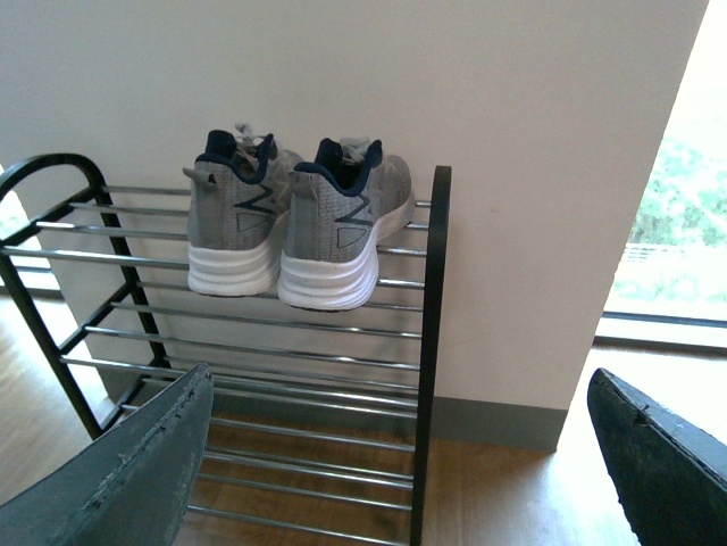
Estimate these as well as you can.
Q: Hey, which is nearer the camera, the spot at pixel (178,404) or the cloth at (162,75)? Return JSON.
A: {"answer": null}
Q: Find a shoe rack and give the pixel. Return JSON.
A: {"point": [429, 341]}
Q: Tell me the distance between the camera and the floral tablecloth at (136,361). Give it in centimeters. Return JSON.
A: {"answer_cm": null}
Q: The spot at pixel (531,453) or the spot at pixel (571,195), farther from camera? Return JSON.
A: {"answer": "spot at pixel (531,453)"}
